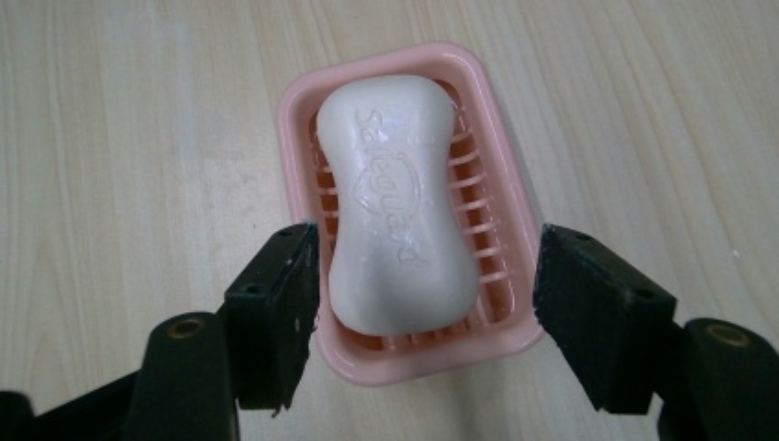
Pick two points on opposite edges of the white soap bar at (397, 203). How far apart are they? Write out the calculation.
True size ≈ 8.8 cm
Edge pixels: (387, 75), (408, 334)
Size in pixels = √((408 - 387)² + (334 - 75)²) = 260 px
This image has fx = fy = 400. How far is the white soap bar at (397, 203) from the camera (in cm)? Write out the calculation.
Depth = focal length × true size / size in pixels = 400 × 8.8 / 260 = 13.5 cm
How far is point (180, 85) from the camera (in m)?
0.198
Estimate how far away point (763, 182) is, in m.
0.169
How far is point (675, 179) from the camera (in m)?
0.172
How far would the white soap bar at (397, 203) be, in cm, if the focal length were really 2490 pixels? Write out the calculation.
Depth = focal length × true size / size in pixels = 2490 × 8.8 / 260 = 84.3 cm
